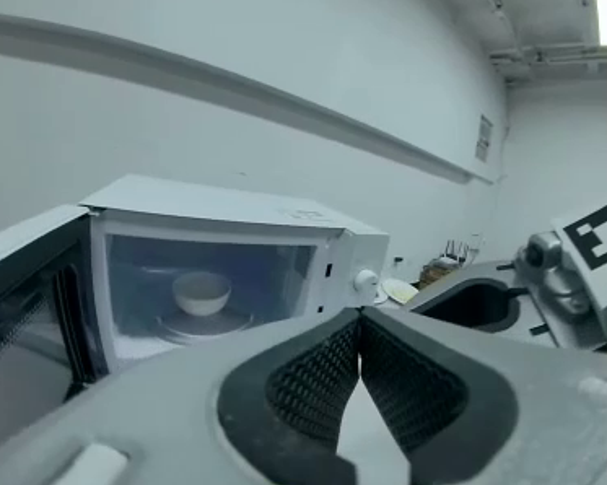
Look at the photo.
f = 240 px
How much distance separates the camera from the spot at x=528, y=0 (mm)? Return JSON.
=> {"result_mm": 1004}
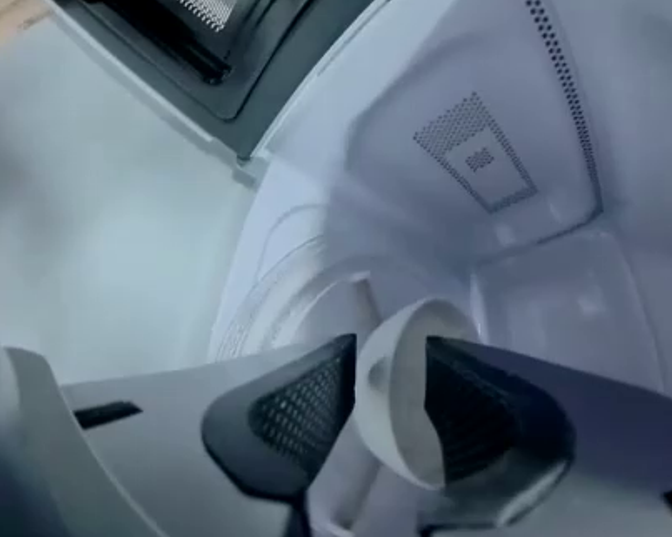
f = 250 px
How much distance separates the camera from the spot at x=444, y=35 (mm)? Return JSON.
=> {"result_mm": 74}
